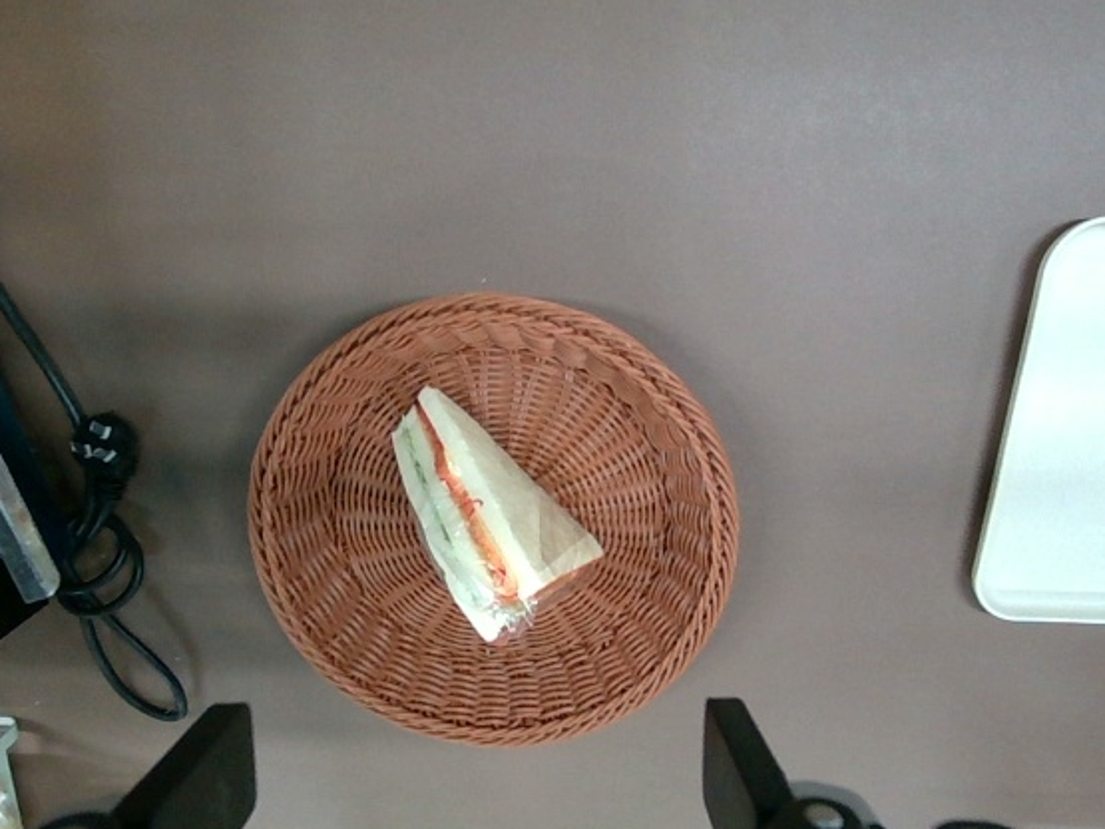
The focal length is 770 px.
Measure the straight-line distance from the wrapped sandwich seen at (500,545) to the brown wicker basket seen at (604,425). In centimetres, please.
approx. 11.7 centimetres
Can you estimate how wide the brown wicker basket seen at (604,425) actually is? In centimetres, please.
approx. 28.8 centimetres
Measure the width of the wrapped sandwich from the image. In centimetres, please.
approx. 7.1 centimetres
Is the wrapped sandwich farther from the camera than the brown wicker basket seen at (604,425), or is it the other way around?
the brown wicker basket
